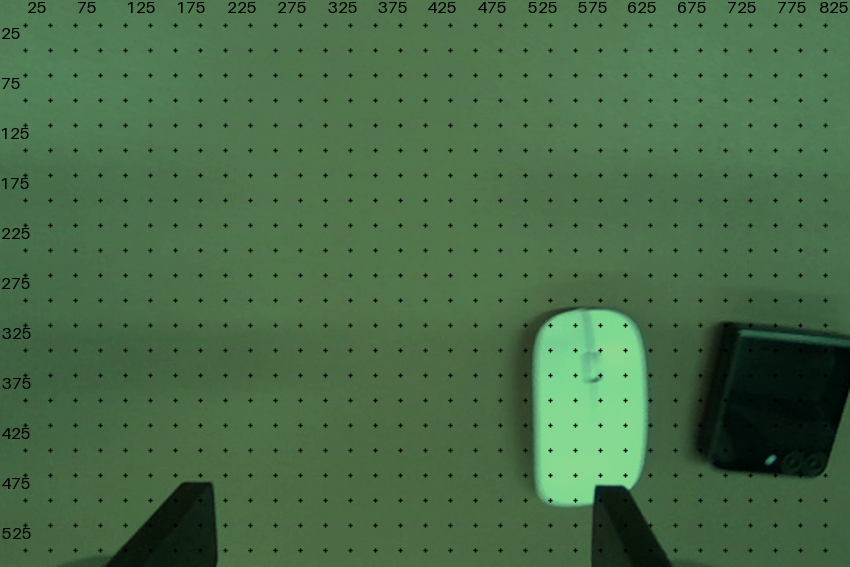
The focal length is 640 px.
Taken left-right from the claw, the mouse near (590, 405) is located 8cm right.
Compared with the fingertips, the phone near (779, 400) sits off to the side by 20cm right.
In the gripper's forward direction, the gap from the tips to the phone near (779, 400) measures 19cm.
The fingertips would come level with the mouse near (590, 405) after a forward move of 16cm.
